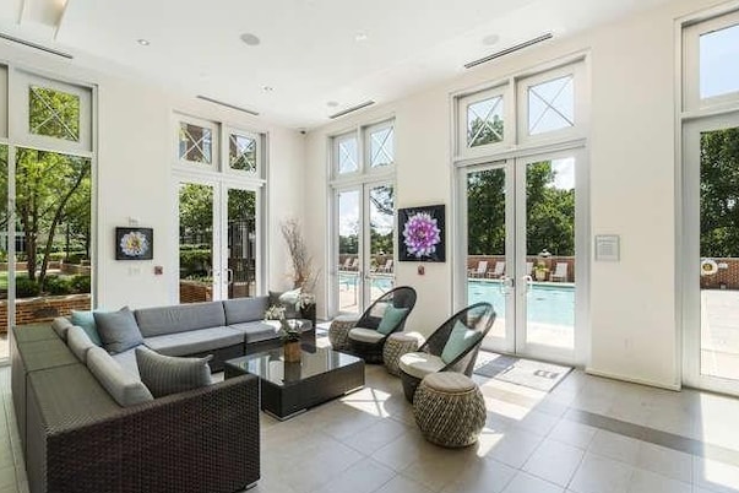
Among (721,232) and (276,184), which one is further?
(276,184)

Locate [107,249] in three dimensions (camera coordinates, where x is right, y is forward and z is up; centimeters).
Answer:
(-368, 545, -4)

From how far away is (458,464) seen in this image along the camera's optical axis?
8.65ft

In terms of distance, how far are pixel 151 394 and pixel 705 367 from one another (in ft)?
16.5

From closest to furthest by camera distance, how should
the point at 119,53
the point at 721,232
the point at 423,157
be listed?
the point at 721,232
the point at 119,53
the point at 423,157

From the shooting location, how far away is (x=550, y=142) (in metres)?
4.95

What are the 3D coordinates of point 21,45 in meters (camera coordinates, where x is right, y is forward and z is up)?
(-4.15, 4.66, 2.39)

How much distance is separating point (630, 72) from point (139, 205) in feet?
21.5

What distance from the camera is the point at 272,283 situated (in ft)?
24.6

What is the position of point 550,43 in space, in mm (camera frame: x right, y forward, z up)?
(2214, 4820, 2474)

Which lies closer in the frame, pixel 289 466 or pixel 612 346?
pixel 289 466

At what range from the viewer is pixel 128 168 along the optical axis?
565cm

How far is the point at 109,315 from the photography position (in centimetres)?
409

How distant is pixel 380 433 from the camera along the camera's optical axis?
307 centimetres

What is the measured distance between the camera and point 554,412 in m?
3.48

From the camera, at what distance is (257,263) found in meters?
7.49

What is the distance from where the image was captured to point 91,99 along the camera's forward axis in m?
5.47

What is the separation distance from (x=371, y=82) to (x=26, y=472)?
5.61 meters

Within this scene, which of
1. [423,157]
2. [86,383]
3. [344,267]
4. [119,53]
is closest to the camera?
[86,383]

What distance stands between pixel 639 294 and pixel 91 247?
6.91 meters

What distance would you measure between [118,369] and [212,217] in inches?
192

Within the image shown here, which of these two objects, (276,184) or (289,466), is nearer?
(289,466)

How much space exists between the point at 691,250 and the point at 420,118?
12.8 feet
